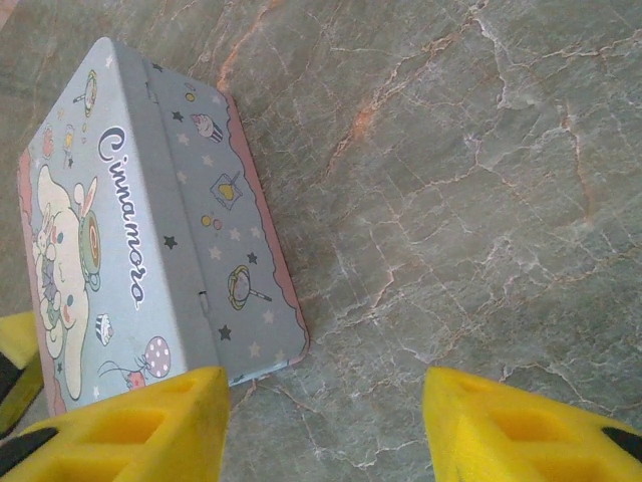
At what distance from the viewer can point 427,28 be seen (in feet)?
0.554

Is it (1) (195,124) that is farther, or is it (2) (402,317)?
(1) (195,124)

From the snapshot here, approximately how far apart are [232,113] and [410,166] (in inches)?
4.43

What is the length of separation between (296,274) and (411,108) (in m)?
0.099

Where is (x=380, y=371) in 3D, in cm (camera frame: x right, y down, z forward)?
(2.5, 6.0, 17.6)

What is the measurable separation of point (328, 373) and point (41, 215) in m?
0.183

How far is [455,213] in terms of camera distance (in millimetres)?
159

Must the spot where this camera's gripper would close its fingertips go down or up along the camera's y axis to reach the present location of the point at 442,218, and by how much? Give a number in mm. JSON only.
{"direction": "up", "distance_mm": 43}

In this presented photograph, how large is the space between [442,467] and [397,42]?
167mm

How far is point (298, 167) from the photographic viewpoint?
209 millimetres

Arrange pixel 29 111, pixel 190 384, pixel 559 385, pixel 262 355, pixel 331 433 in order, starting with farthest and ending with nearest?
pixel 29 111
pixel 331 433
pixel 262 355
pixel 559 385
pixel 190 384

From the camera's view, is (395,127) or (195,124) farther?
(195,124)

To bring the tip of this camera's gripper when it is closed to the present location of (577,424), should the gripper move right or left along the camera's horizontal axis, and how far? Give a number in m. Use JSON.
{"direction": "right", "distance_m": 0.042}

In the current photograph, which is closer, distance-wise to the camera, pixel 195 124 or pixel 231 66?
pixel 195 124

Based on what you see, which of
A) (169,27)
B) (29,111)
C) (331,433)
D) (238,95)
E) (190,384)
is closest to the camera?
(190,384)

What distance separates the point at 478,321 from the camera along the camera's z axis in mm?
153

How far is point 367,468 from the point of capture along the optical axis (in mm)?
178

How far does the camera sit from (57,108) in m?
0.211

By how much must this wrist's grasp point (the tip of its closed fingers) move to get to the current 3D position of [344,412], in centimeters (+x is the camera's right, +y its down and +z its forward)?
(0.9, 4.8, 9.3)

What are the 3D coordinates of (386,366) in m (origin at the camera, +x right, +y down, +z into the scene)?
(0.028, 0.057, 0.175)

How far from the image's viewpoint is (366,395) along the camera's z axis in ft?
0.591

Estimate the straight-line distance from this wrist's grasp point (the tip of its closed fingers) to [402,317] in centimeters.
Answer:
8.5

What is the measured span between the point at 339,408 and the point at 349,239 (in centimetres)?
8.1

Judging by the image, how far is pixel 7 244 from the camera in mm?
472

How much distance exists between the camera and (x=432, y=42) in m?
0.167

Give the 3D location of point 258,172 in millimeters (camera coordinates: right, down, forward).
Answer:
(-38, -38, 226)

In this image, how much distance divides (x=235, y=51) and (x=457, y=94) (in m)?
0.148
